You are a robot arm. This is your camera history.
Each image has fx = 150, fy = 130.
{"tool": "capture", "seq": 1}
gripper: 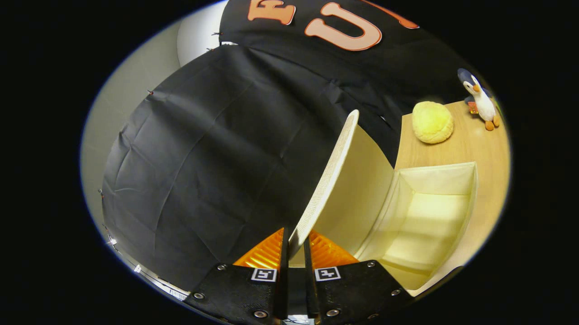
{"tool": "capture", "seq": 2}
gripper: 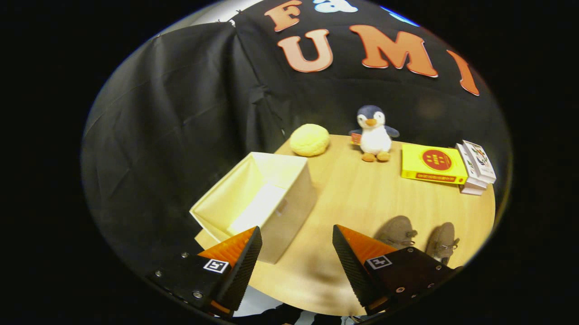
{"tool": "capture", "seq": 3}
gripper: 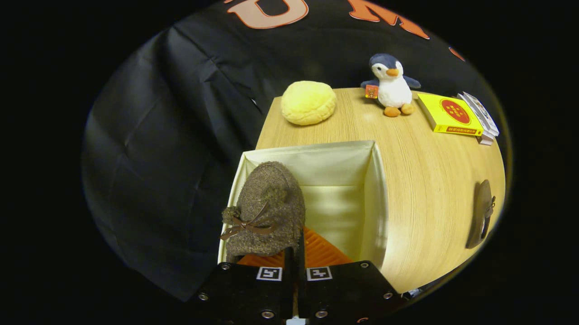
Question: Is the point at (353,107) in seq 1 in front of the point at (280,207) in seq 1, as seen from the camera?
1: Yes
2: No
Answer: 2

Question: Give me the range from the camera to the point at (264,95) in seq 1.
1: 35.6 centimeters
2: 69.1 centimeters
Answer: 2

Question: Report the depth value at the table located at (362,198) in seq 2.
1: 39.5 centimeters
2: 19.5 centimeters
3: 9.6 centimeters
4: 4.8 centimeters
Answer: 1

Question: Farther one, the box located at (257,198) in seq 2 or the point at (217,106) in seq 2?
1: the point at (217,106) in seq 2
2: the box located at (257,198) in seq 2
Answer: 1

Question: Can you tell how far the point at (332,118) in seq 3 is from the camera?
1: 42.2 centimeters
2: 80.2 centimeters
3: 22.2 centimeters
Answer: 1

